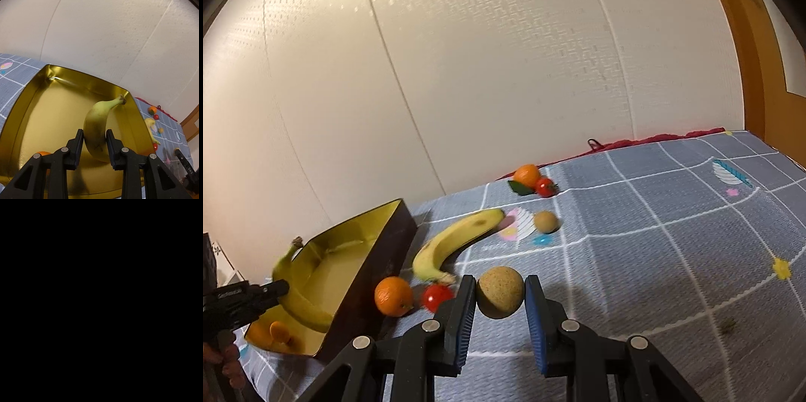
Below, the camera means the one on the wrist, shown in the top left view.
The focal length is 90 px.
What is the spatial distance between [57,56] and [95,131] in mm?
386

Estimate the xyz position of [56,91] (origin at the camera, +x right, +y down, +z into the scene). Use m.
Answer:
(-0.114, -0.023, 0.232)

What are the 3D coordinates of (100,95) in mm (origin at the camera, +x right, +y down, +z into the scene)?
(5, -13, 309)

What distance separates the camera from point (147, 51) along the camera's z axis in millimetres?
332

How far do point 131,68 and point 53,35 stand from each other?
0.367 m

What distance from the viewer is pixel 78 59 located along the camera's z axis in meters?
0.367

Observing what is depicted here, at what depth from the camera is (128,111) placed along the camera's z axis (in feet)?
0.950

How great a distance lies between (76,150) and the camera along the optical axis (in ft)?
0.236

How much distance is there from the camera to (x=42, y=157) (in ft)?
0.190

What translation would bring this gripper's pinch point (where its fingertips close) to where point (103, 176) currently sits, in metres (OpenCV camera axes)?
(0.016, 0.095, 0.001)

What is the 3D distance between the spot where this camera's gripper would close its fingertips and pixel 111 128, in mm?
109

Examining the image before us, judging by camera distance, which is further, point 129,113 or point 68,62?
point 68,62

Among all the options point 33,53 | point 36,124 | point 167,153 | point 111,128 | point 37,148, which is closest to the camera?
point 37,148

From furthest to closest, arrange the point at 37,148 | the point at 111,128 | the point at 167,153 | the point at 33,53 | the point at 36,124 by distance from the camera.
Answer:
1. the point at 33,53
2. the point at 167,153
3. the point at 111,128
4. the point at 36,124
5. the point at 37,148

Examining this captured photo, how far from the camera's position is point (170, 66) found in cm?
35.7

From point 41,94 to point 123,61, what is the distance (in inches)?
13.20

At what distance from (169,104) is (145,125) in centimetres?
46.2

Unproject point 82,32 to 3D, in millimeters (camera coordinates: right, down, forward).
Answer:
(-59, -266, 296)

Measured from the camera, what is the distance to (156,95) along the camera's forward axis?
469 millimetres

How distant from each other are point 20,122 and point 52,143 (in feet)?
0.250

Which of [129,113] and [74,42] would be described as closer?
[129,113]

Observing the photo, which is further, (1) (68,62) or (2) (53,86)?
(1) (68,62)

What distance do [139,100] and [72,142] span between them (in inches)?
16.89

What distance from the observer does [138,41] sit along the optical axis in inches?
12.21

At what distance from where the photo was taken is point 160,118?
0.431 meters

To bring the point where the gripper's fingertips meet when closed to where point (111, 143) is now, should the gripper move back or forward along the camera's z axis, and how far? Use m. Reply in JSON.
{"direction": "back", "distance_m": 0.044}

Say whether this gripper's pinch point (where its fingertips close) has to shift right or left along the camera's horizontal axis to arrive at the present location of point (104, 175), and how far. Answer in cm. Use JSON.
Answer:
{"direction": "right", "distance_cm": 2.0}
